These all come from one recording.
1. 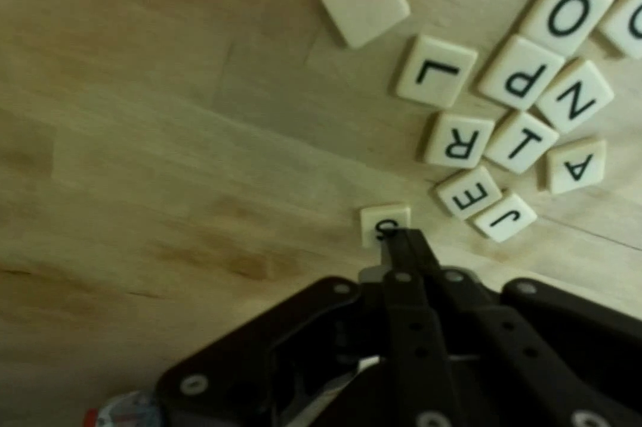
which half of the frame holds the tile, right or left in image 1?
Right
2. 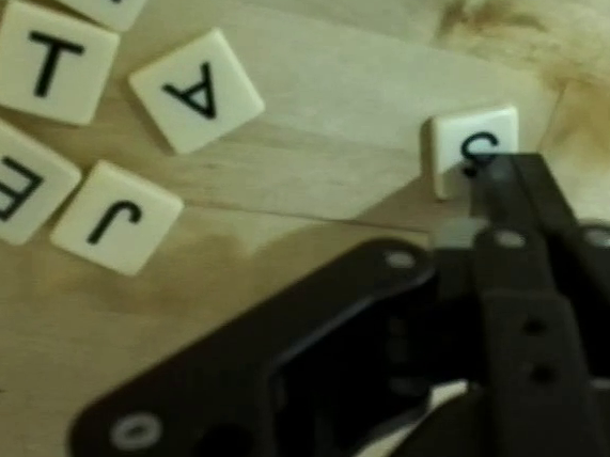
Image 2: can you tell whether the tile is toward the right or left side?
Left
